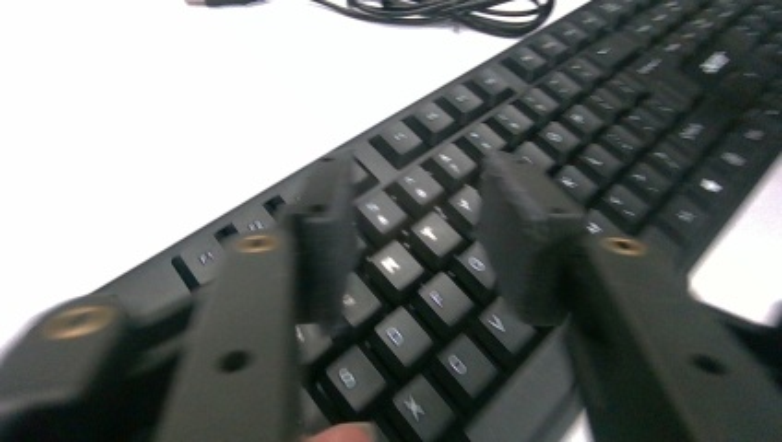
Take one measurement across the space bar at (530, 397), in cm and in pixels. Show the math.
Real size ≈ 1.6 cm
Endpoints: (509, 379), (552, 416)
Size in pixels = √((552 - 509)² + (416 - 379)²) = 57 px
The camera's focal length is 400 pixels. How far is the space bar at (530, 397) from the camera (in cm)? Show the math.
Distance = focal length × real size / size in pixels = 400 × 1.6 / 57 = 11.2 cm
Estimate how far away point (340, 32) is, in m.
0.230
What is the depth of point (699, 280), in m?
0.169
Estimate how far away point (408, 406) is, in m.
0.115
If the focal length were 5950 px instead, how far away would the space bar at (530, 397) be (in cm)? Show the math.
Distance = focal length × real size / size in pixels = 5950 × 1.6 / 57 = 167.0 cm
